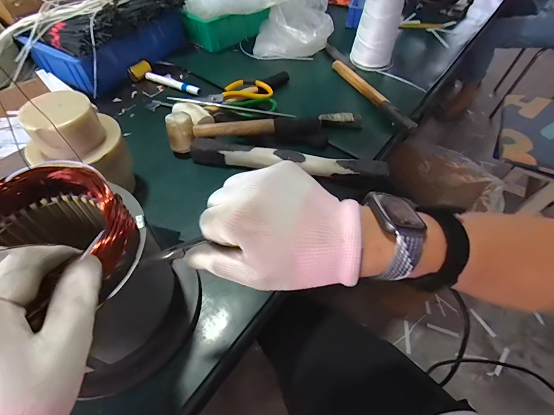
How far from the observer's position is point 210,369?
34.4cm

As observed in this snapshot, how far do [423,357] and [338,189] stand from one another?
0.898 meters

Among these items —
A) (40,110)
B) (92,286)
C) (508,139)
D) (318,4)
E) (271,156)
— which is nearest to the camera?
(92,286)

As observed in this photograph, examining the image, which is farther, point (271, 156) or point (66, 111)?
point (271, 156)

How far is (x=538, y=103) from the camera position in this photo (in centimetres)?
107.3

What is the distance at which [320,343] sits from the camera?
0.456 meters

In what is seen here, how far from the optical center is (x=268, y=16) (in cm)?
76.6

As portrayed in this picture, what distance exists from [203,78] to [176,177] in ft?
0.984

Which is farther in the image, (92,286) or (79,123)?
(79,123)

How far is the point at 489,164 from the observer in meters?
1.668

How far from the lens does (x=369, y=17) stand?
67.2cm

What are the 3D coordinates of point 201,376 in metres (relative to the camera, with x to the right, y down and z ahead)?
(-0.084, 0.188, 0.340)

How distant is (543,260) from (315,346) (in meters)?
0.305

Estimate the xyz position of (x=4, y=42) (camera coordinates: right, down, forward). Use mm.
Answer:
(-562, -340, 631)

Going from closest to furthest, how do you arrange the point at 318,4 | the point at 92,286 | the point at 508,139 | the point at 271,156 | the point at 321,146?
the point at 92,286
the point at 271,156
the point at 321,146
the point at 318,4
the point at 508,139

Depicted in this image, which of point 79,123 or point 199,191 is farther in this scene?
point 199,191

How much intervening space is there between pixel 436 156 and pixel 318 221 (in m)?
0.936

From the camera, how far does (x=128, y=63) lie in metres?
0.686

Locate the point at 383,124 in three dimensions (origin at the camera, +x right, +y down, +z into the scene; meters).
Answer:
(0.209, -0.164, 0.600)

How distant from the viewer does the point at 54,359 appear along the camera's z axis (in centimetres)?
17.1

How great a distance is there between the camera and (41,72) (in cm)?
54.2

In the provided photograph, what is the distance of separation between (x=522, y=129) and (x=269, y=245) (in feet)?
4.302

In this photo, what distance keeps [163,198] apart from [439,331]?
1031 millimetres
